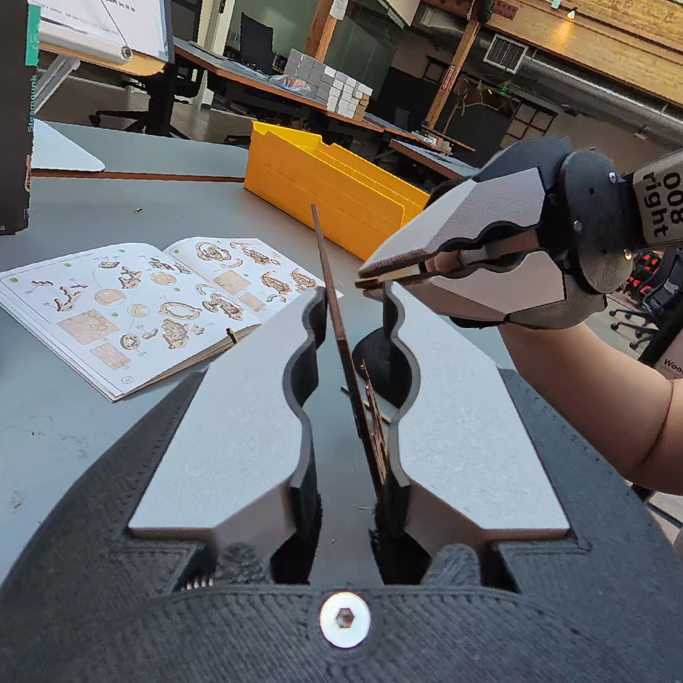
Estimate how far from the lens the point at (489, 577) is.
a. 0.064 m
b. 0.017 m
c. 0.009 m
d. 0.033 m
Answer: a.
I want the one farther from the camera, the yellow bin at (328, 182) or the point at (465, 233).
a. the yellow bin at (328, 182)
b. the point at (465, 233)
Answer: a.
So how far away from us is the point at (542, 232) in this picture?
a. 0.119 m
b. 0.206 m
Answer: b.
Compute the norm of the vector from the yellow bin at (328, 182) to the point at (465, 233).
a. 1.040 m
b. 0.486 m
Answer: b.
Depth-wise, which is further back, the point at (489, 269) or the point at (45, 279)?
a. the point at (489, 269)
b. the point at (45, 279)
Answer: b.
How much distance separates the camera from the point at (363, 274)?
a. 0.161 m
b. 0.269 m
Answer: a.
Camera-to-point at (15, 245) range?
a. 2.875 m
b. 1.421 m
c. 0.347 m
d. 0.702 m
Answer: c.
